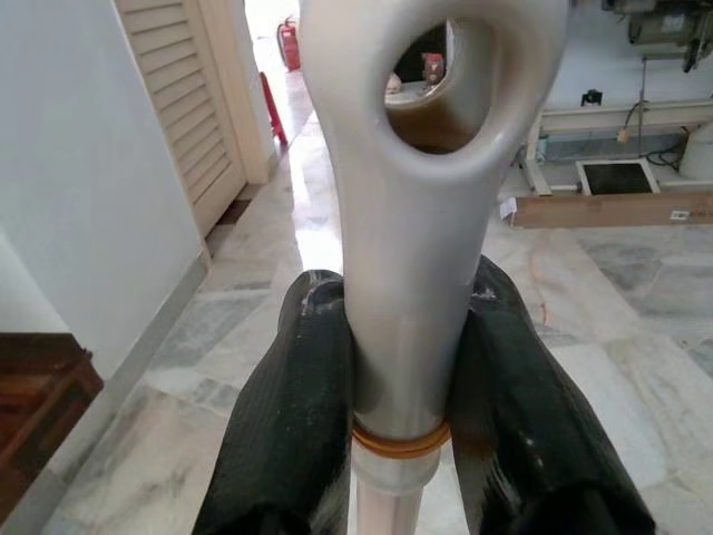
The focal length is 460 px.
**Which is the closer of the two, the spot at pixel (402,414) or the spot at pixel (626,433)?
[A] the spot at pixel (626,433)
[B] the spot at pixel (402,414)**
B

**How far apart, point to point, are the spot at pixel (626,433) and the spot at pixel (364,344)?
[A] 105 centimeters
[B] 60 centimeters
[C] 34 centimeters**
A

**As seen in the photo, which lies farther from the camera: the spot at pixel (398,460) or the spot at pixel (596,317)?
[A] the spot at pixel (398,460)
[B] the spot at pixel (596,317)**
B

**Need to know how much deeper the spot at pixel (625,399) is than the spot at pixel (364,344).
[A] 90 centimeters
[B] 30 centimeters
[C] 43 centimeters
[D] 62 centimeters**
A

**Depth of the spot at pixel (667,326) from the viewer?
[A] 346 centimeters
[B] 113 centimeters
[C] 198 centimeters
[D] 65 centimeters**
B

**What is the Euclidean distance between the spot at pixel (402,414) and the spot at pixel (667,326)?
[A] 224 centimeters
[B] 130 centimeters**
B

